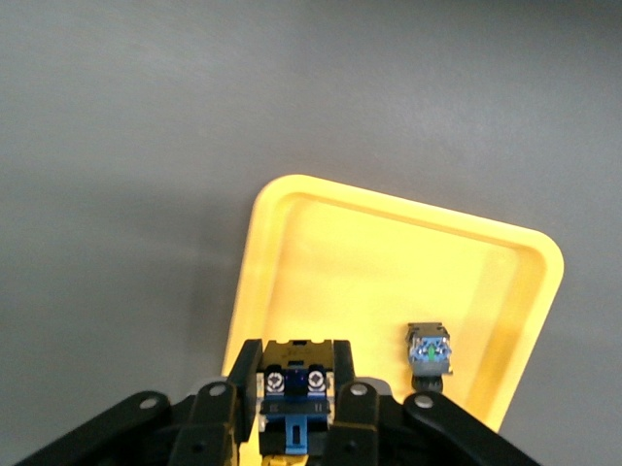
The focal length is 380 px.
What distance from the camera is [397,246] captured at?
0.34 meters

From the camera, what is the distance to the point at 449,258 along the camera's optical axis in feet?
1.13

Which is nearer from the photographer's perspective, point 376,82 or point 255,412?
point 255,412

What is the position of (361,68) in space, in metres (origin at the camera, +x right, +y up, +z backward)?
(0.039, 0.138, -0.312)

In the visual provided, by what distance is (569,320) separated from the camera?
35.1cm

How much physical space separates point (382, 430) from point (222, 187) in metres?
0.28

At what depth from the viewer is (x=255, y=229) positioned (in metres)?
0.32

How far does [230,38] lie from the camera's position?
313mm

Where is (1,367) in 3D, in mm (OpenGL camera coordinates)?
(-339, -145, -405)

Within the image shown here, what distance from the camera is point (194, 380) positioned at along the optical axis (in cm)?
39.3

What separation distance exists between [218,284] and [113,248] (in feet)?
0.36

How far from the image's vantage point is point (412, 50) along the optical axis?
306 millimetres

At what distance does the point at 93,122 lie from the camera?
1.109ft

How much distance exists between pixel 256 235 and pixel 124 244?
14.2cm

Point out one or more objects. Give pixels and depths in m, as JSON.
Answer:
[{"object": "dark-bodied push button", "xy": [296, 381], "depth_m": 0.131}]

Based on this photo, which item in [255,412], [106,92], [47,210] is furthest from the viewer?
[47,210]

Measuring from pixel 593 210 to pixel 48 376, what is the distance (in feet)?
1.86

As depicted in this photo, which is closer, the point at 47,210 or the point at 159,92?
the point at 159,92
